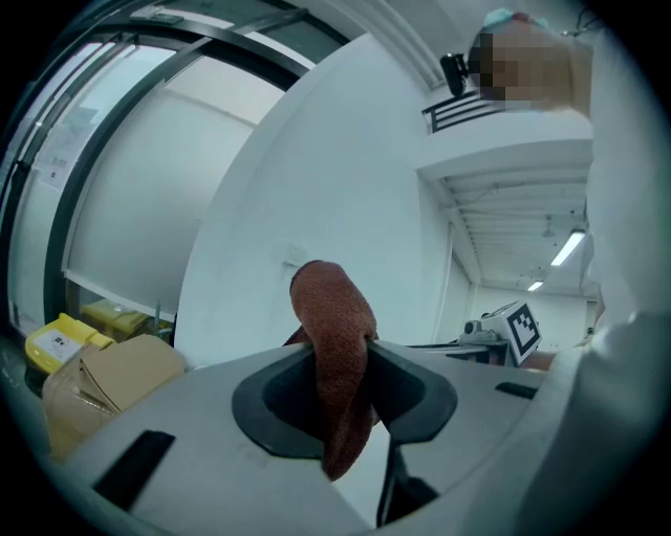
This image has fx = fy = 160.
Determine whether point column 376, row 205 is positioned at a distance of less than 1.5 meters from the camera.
Yep
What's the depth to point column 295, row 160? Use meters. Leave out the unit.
0.621
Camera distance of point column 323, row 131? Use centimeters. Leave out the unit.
69.3
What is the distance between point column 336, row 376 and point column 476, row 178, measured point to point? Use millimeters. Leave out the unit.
2195
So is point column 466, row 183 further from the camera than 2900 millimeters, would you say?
Nope
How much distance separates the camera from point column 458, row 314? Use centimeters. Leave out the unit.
328.6
